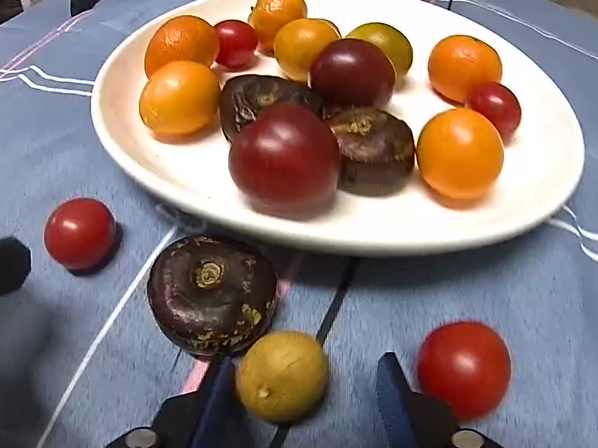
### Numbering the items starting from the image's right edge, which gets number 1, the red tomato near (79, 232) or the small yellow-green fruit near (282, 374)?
the small yellow-green fruit

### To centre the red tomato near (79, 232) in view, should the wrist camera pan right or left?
left

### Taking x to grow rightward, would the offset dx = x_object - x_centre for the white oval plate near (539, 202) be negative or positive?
positive

